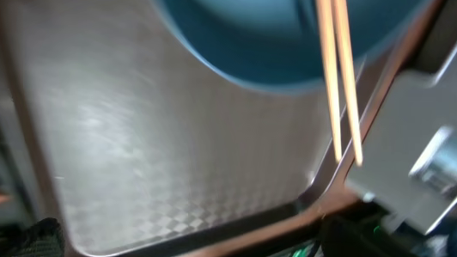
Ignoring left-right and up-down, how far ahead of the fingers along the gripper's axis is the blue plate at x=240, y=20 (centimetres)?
11.9

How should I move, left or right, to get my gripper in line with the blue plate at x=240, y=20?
right

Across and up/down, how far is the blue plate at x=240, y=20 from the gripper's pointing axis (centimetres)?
right: 3.3; up: 5.9

